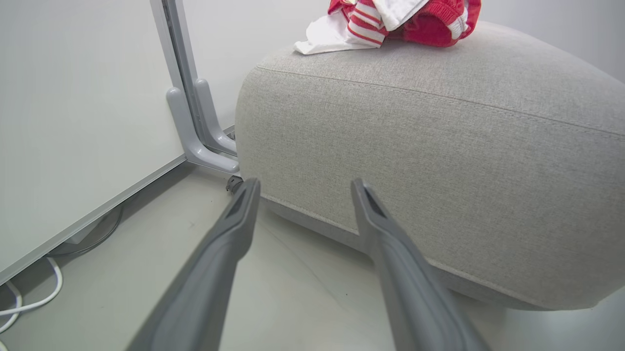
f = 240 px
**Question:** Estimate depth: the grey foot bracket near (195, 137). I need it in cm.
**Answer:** Somewhere near 61.2cm.

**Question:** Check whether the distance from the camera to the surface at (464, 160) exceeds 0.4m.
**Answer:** no

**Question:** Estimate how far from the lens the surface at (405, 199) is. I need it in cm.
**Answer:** Somewhere near 29.4cm.

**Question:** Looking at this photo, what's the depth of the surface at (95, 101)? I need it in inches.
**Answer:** Roughly 15.7in.

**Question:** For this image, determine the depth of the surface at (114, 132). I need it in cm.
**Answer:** It's roughly 44.1cm from the lens.

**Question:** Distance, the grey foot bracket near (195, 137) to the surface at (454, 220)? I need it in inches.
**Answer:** approx 23.3in

